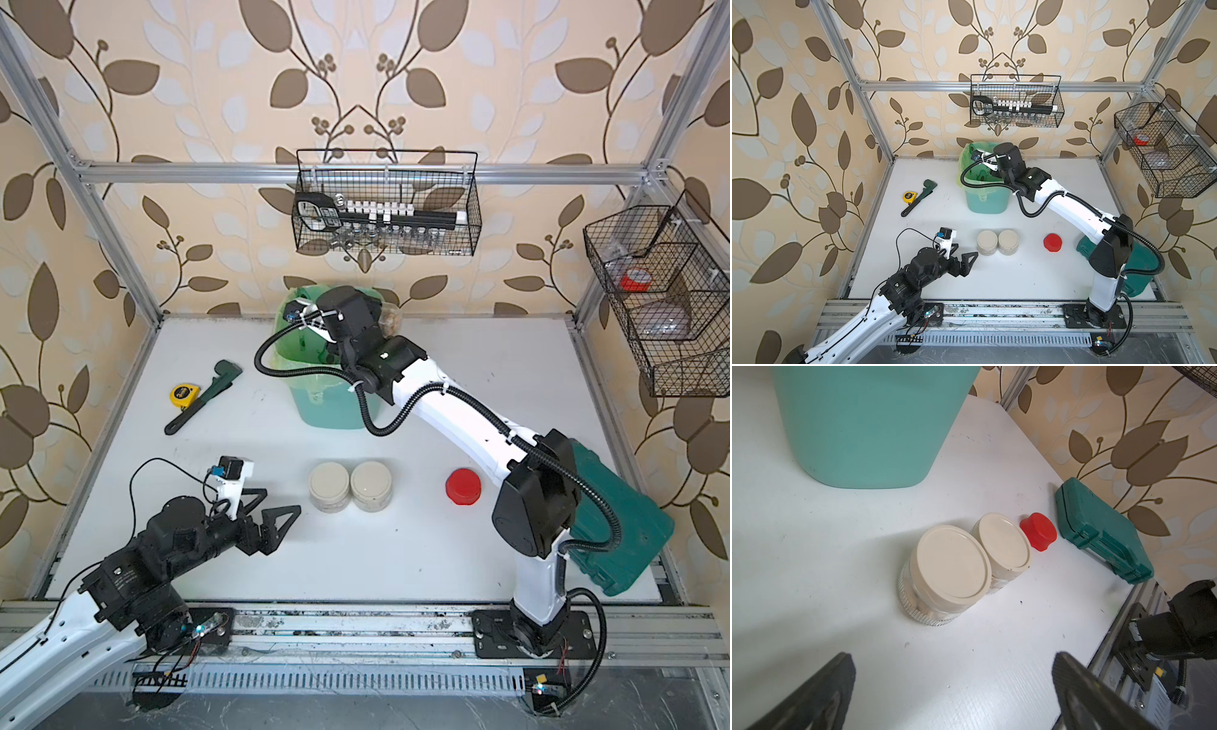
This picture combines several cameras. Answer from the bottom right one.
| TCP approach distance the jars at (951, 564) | 10.0 cm. |
